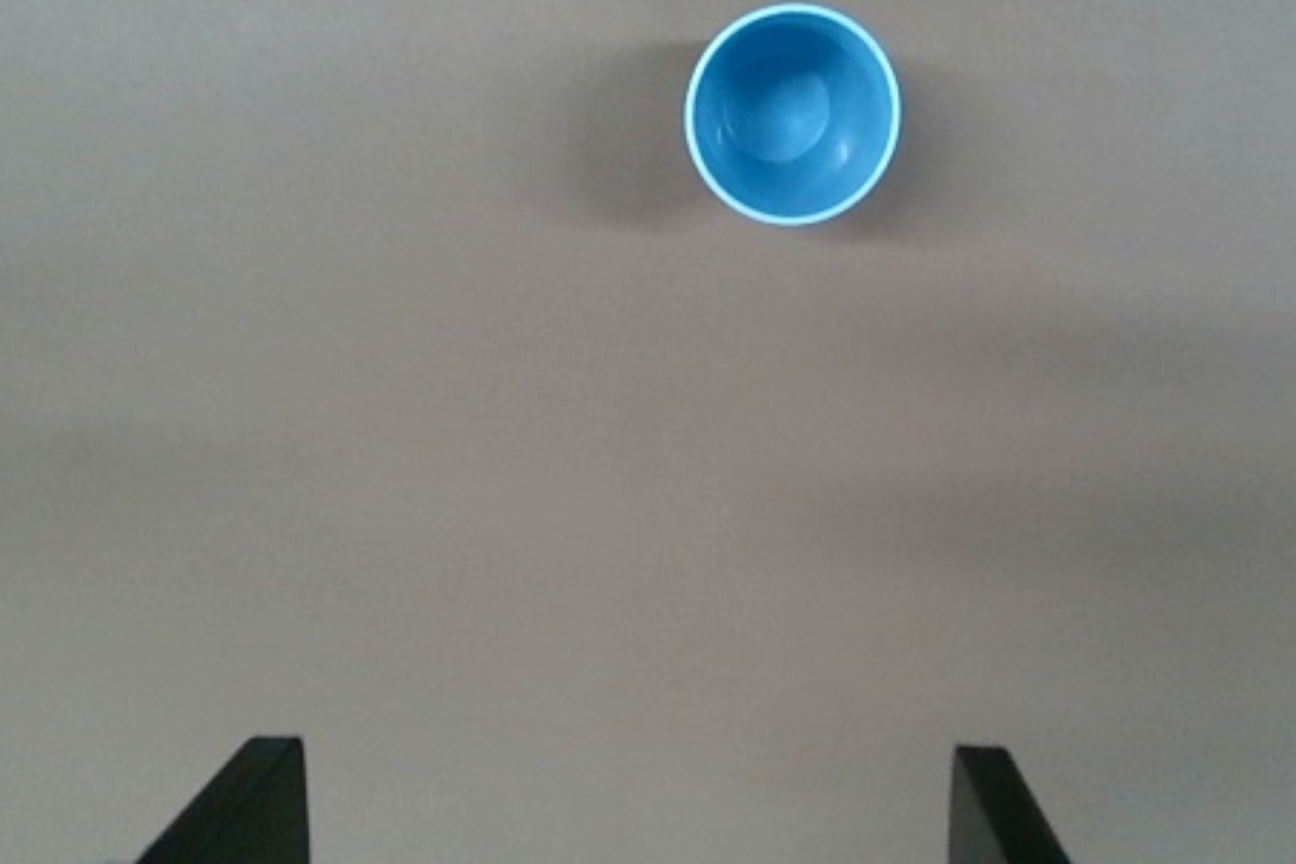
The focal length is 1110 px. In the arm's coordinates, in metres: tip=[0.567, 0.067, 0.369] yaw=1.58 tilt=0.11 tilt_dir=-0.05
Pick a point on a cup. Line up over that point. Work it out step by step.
Cup: pixel (793, 113)
Where the gripper would land: (685, 314)
Gap right in the picture ≈ 0.051 m
Gap up in the picture ≈ 0.093 m
Picture right, in the arm's axes = (cos(yaw), sin(yaw)) = (cos(1.58), sin(1.58)) = (-0.009, 1.000)
Picture up, in the arm's axes = (-sin(yaw), cos(yaw)) = (-1.000, -0.009)
Move = gap right × picture right + gap up × picture up = 0.051 × (-0.009, 1.000) + 0.093 × (-1.000, -0.009) = (-0.093, 0.050) m
Goal = tip + move = (0.567, 0.067) + (-0.093, 0.050) = (0.474, 0.117) m
Distance to move = √((-0.093)² + 0.050²) = 0.106 m
Lined up already (within 0.02 m)? 0.106 ≥ 0.02, so no
